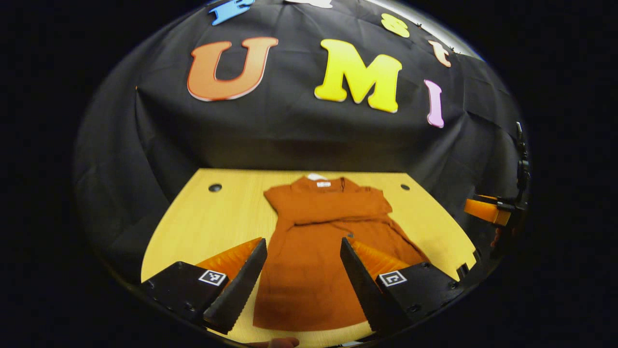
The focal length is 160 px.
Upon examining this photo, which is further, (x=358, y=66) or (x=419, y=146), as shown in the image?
(x=419, y=146)

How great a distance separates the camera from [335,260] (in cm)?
27.7

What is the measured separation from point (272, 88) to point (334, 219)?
46.4 centimetres

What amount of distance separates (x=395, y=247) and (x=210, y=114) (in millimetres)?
692

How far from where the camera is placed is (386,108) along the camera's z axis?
0.443 meters

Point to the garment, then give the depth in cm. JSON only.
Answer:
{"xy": [318, 251], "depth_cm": 29.6}

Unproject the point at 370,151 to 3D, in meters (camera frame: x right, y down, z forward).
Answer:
(0.245, -0.121, 0.562)

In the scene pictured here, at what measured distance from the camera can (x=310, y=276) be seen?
0.240 m

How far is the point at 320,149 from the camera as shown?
1.752 ft

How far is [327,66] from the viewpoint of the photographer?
355 millimetres

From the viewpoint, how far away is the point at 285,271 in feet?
0.803

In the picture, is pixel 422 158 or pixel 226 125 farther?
pixel 422 158

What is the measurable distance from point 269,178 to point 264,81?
1.274 ft

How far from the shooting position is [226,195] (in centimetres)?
45.6

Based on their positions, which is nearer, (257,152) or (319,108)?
(319,108)

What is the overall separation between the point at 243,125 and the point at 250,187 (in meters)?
0.240

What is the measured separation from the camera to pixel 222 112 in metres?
0.399

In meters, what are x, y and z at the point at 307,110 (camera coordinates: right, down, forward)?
(0.001, -0.237, 0.439)
